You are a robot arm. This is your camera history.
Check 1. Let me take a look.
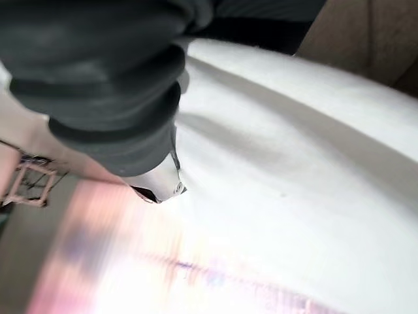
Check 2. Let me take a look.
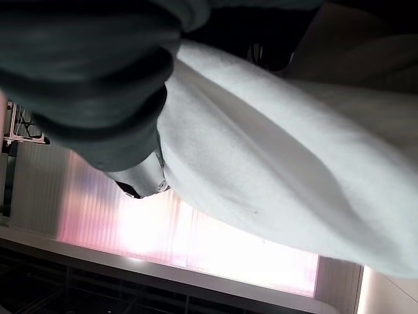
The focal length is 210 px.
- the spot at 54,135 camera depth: 79mm
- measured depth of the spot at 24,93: 61mm
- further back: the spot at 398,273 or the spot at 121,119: The spot at 398,273
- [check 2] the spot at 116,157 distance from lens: 97mm
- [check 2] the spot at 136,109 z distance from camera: 79mm
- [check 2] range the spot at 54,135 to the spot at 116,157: 25mm
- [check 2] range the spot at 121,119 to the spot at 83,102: 15mm
